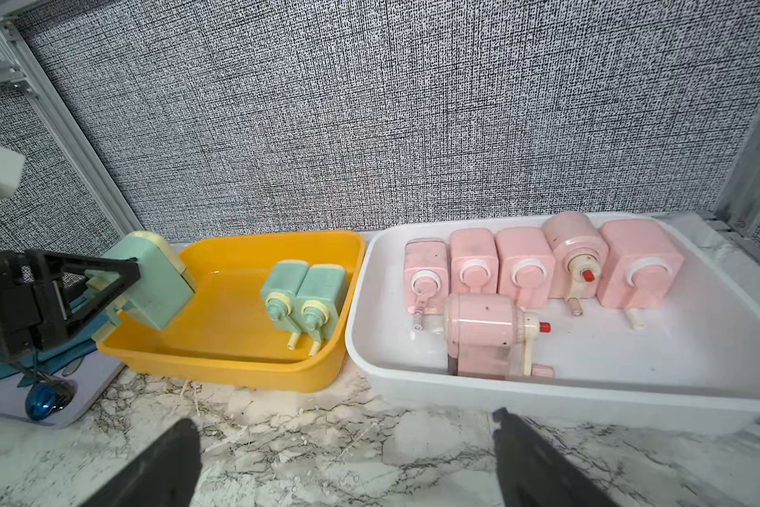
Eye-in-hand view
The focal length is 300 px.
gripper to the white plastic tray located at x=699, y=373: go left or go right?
right
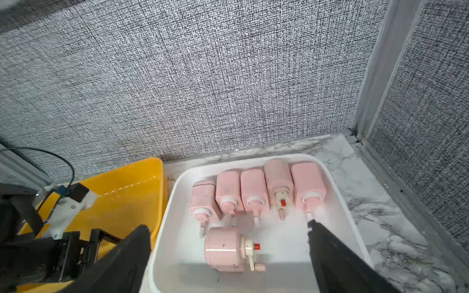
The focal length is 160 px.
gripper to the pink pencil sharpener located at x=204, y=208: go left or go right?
left
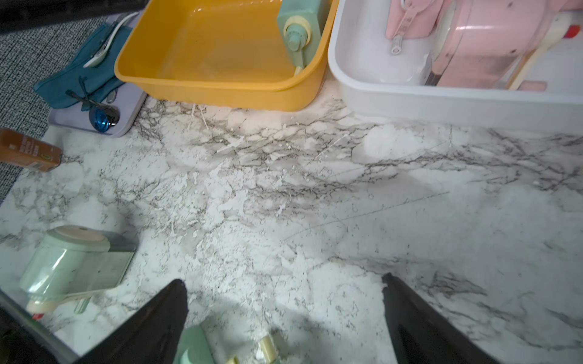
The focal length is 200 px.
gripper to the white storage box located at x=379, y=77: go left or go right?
right
